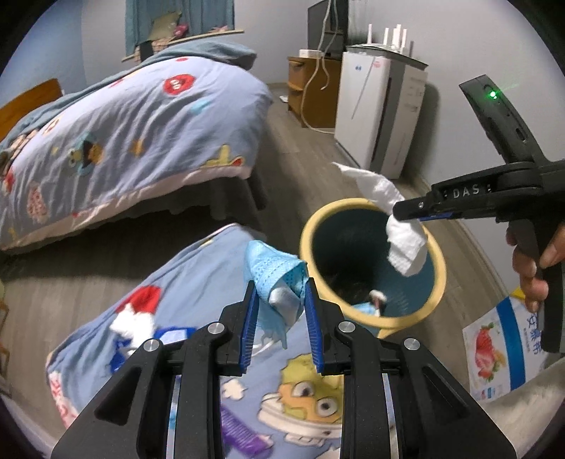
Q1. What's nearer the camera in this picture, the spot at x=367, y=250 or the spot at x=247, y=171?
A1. Comparing the spot at x=367, y=250 and the spot at x=247, y=171, the smaller distance from the camera belongs to the spot at x=247, y=171.

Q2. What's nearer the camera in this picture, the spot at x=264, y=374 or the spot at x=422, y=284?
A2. Comparing the spot at x=264, y=374 and the spot at x=422, y=284, the smaller distance from the camera belongs to the spot at x=264, y=374.

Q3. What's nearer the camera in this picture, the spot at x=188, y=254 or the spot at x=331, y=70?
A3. Comparing the spot at x=188, y=254 and the spot at x=331, y=70, the smaller distance from the camera belongs to the spot at x=188, y=254.

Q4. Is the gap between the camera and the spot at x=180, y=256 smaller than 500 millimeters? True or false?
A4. True

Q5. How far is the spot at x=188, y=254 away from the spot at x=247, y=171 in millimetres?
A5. The 3D distance between the spot at x=188, y=254 and the spot at x=247, y=171 comes to 177 millimeters.

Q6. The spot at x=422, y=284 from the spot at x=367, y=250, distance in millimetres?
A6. Measured in 3D, the distance from the spot at x=422, y=284 to the spot at x=367, y=250 is 161 millimeters.

